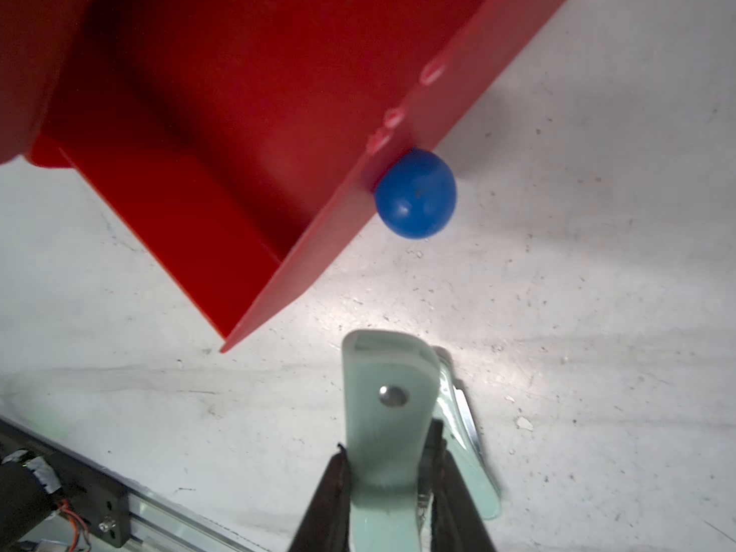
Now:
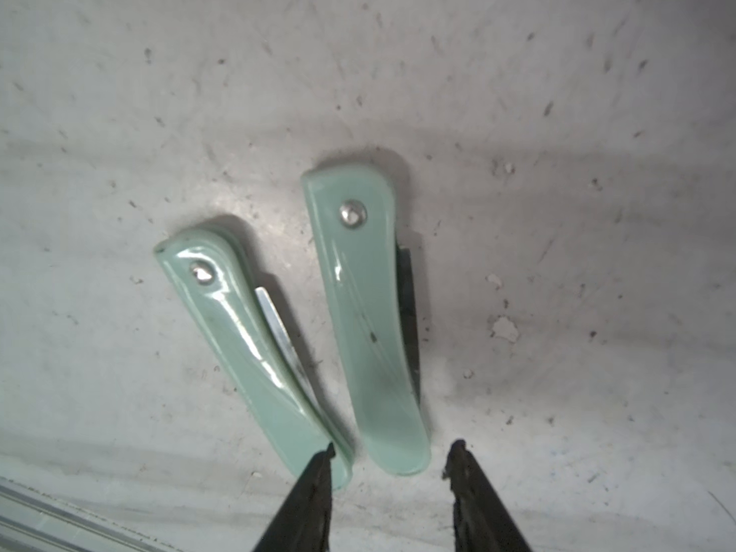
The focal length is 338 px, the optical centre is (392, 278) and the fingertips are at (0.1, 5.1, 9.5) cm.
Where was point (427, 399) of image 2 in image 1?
[493, 469]
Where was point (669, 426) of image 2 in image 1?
[650, 474]
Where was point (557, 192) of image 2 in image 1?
[526, 355]
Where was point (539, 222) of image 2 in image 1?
[523, 369]
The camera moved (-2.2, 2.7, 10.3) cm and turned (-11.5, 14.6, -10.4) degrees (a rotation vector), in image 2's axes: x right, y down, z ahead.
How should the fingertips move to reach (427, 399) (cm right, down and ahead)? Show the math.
Same point in image 1: (493, 469)
Lens distortion: small, but non-square pixels can throw off triangulation
Depth by eye ≈ 11.2 cm
Right of the camera ≈ 1.2 cm
Down from the camera ≈ 3.7 cm
From the fingertips = (right, down, depth) − fingertips = (1.2, 3.7, 11.2) − (0.1, 5.1, 9.5) = (1.1, -1.4, 1.7) cm
If I closed now, would that point be between the fingertips? no
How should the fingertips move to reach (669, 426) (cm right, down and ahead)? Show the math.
Same point in image 1: (650, 474)
Lens distortion: small
Corrected for the turn = (650, 474) rotated by (11.5, -14.6, 10.4) degrees = (494, 401)
Disparity in x = 494 − 669 = -175 px
Pixels from centre = 494 − 392 = 102 px
Depth = (focal length × move right − pixels from centre × move ahead) ÷ disparity = (338 × (-2.2) − 102 × 10.3) ÷ (-175) = (-743.6 − 1050.6) ÷ (-175) = -1794.2 ÷ (-175) = 10.3 cm
Right of the camera ≈ 8.5 cm
Down from the camera ≈ 4.2 cm
From the fingertips = (right, down, depth) − fingertips = (8.5, 4.2, 10.3) − (0.1, 5.1, 9.5) = (8.4, -0.9, 0.8) cm
If I closed now, would that point be between the fingertips? no
